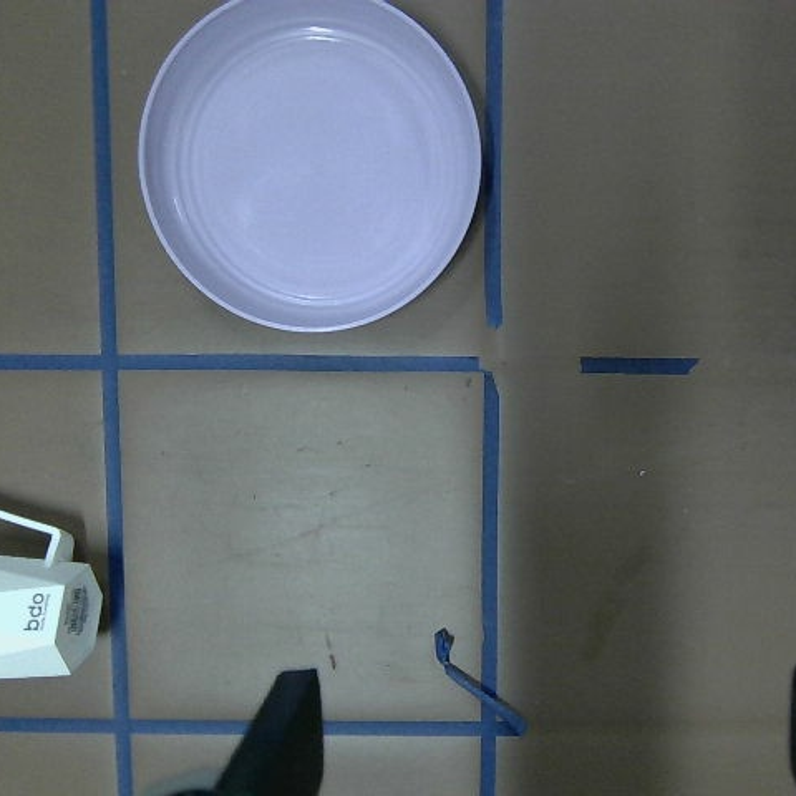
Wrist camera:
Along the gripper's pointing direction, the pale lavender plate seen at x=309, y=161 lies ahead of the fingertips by 32.6 centimeters.
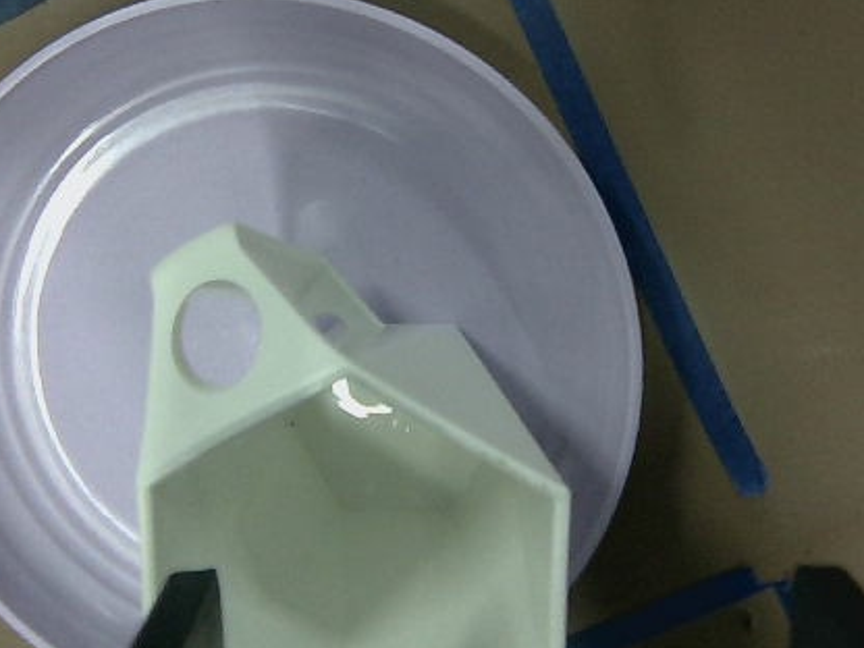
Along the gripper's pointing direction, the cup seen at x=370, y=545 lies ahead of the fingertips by 10.2 centimeters.
